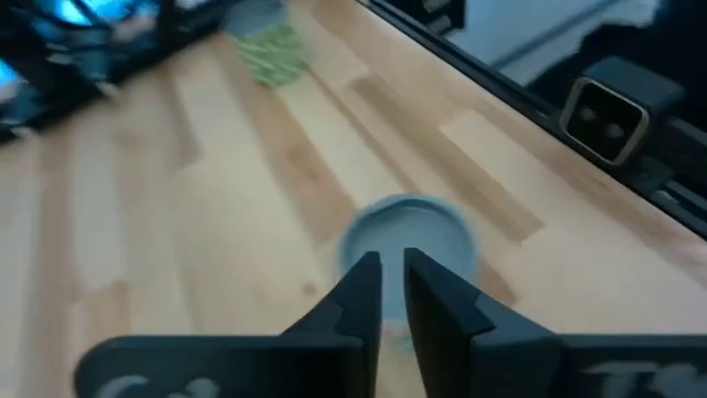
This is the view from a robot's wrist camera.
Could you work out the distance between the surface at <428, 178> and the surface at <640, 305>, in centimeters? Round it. It's about 14 cm.
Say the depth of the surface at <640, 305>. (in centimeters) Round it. The depth is 18 cm.
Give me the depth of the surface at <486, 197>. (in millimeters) 237 mm or so.
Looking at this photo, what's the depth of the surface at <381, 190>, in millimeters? 260 mm.
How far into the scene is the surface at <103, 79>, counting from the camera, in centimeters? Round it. Approximately 43 cm.
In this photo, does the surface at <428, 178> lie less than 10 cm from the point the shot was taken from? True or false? false
